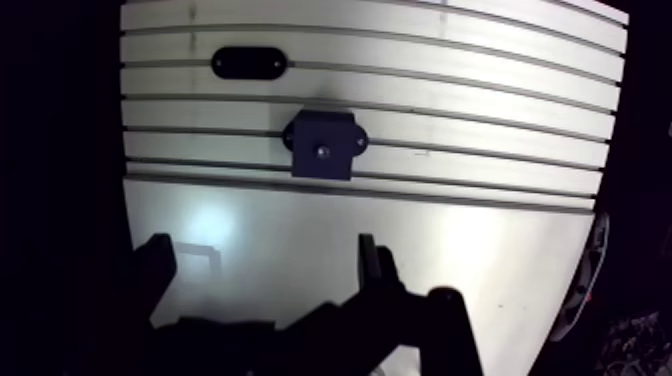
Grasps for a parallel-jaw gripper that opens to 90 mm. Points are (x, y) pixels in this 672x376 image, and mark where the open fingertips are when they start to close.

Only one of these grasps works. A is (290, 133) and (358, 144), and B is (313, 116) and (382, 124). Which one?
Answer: A

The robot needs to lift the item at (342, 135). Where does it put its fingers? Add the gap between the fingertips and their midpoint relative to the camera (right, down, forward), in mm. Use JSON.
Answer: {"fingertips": [[289, 142], [358, 147]], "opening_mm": 90, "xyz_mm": [-10, -69, 490]}

